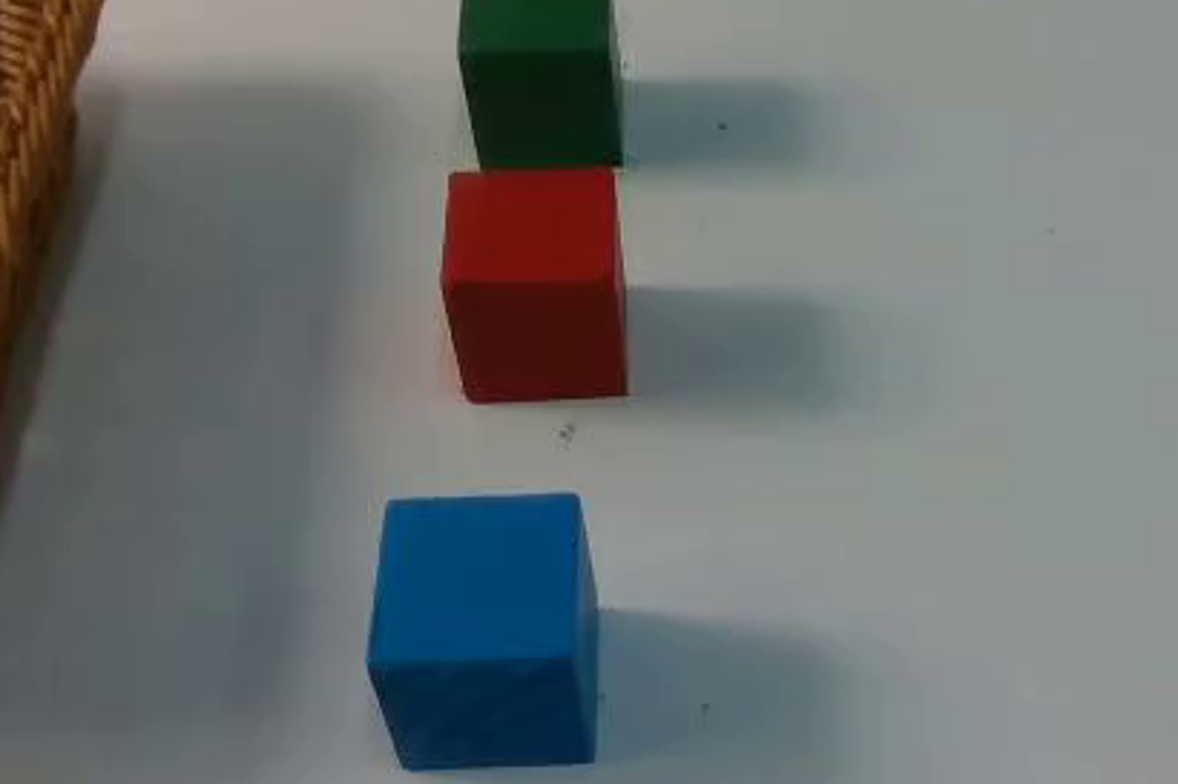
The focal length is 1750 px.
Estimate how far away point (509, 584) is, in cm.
42.7
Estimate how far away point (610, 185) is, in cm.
52.3
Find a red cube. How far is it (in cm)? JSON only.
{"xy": [538, 282], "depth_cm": 49.7}
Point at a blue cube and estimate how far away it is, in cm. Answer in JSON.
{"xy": [484, 627], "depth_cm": 41.9}
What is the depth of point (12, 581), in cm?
49.6
